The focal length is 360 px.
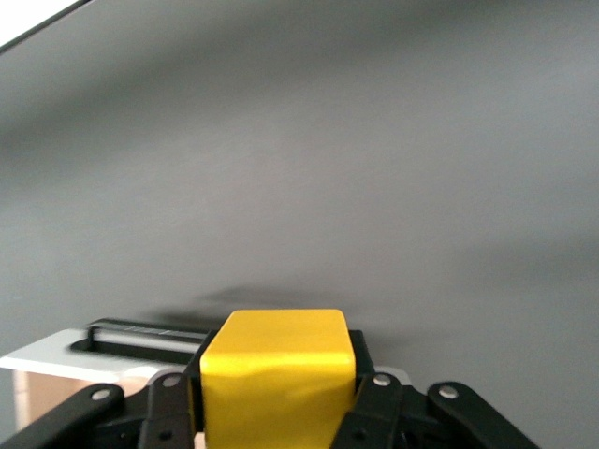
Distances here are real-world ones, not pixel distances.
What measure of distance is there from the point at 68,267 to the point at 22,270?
8.7cm

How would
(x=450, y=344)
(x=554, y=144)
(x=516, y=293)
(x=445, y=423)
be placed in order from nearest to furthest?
(x=445, y=423) < (x=554, y=144) < (x=516, y=293) < (x=450, y=344)

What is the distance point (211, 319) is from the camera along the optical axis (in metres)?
0.49

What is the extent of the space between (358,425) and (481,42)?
0.40 metres

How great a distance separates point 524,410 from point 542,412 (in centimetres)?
1.9

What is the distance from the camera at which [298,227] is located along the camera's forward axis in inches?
17.48

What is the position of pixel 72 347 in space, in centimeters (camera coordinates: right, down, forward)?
(-25.2, 13.4, 39.4)

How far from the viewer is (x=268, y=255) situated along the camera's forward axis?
459mm

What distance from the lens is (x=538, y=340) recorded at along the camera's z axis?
1.338 ft

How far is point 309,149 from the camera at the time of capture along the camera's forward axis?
0.42m

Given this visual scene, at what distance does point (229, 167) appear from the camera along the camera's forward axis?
44.9 cm

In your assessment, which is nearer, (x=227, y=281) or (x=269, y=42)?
(x=269, y=42)

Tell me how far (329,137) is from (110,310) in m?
0.40

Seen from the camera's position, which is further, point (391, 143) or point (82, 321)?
point (82, 321)

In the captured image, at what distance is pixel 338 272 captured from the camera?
44.4cm

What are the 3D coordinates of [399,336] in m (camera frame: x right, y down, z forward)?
(0.119, 0.135, 0.442)

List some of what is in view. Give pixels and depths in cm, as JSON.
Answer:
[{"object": "block", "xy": [278, 375], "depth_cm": 11.4}, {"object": "handle", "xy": [140, 333], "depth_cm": 37.7}]

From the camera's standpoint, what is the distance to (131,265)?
0.51 metres
